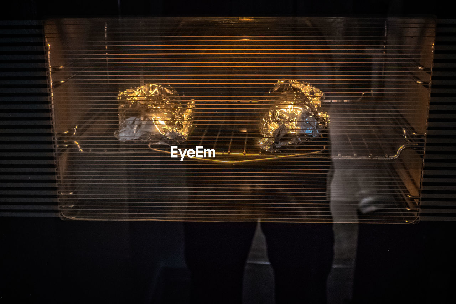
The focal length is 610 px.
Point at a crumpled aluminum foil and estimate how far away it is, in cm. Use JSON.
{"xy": [153, 115], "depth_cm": 78.3}
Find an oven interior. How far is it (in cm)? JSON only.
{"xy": [236, 116], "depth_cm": 75.5}
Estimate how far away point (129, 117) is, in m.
0.772
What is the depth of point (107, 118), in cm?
76.2
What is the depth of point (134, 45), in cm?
74.0
